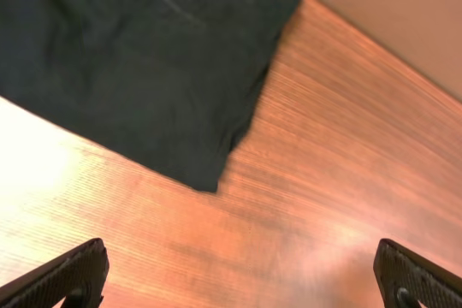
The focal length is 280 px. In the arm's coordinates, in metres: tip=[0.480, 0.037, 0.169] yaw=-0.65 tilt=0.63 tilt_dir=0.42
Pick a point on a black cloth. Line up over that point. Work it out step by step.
Black cloth: at (139, 71)
Where the gripper would land: (178, 204)
Gap right in the picture: about -0.041 m
Gap up in the picture: about 0.116 m
Picture right, in the arm's axes = (cos(yaw), sin(yaw)) = (cos(-0.65), sin(-0.65)) = (0.796, -0.605)
Picture up, in the arm's axes = (-sin(yaw), cos(yaw)) = (0.605, 0.796)
Move = gap right * picture right + gap up * picture up = -0.041 * (0.796, -0.605) + 0.116 * (0.605, 0.796) = (0.038, 0.117) m
Goal = tip + move = (0.480, 0.037) + (0.038, 0.117) = (0.518, 0.154) m
Distance to move = sqrt(0.038^2 + 0.117^2) = 0.123 m
Lined up before moving (within 0.02 m)? 0.123 >= 0.02, so no
